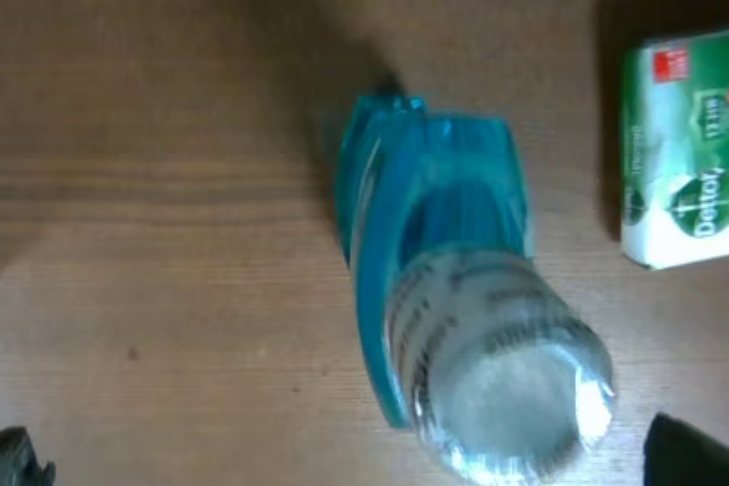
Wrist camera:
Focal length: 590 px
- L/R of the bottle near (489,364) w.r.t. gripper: right
